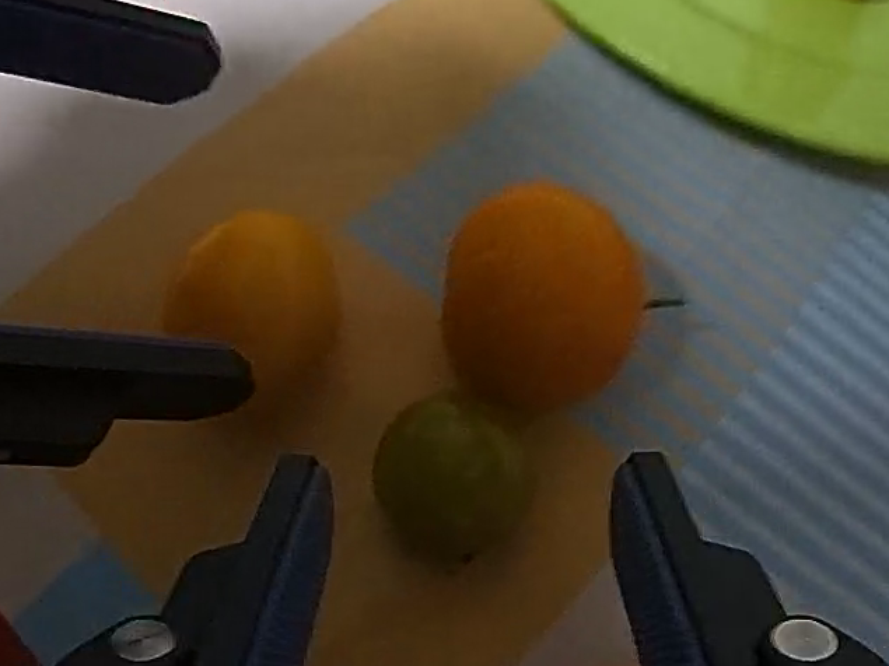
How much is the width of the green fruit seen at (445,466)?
0.025m
